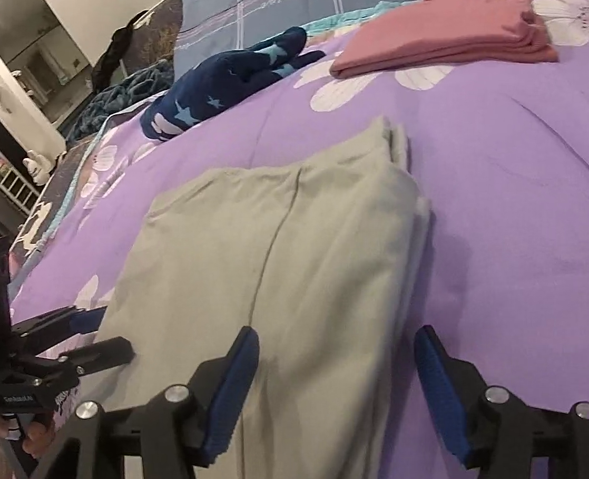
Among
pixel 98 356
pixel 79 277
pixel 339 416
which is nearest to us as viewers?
pixel 339 416

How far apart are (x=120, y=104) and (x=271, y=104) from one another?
3.516ft

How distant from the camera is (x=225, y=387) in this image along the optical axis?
0.276 ft

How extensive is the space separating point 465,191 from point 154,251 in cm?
21.6

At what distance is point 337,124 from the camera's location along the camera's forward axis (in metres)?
0.218

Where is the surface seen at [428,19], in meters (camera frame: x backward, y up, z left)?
(-0.255, 0.229, -0.128)

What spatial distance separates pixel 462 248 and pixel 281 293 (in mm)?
79

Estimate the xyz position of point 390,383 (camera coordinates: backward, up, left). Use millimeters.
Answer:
(-101, -50, -32)

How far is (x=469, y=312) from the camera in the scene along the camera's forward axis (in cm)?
10.3

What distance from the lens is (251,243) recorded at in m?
0.176

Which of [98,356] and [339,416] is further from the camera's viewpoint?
[98,356]

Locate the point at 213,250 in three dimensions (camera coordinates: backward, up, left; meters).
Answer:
(-0.194, -0.006, 0.050)

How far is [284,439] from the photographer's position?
0.097m

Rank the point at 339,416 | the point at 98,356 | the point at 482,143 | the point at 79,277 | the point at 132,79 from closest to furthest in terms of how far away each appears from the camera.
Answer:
the point at 339,416 < the point at 482,143 < the point at 98,356 < the point at 79,277 < the point at 132,79

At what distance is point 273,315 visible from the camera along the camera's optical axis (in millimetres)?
134

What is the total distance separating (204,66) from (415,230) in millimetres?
405

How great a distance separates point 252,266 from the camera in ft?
0.539

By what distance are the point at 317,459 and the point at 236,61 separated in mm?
437

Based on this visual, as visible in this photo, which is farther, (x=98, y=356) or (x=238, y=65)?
(x=238, y=65)

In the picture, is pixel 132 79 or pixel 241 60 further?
pixel 132 79

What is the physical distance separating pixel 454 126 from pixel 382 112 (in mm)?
55

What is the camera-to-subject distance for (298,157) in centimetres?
22.0

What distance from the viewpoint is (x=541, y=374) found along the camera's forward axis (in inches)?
2.95
